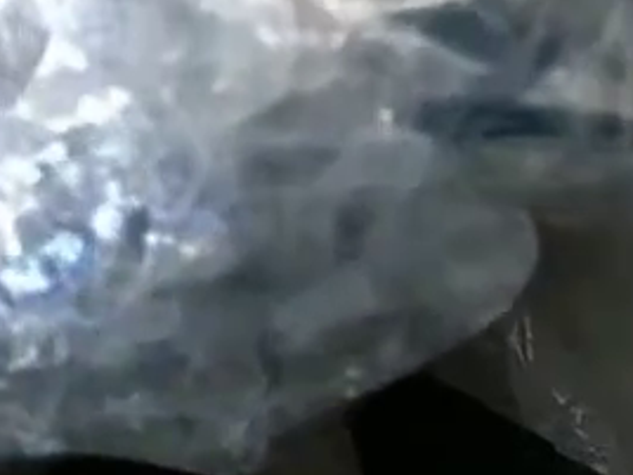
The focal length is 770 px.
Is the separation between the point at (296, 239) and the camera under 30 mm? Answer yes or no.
no

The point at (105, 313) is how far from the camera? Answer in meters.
Close to 0.061 m.

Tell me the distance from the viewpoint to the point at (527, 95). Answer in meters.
0.065 m from the camera.

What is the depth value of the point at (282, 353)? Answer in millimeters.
That's 67 mm.

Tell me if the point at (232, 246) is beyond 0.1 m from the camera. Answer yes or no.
no

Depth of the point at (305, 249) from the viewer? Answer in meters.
Somewhere near 0.064 m.

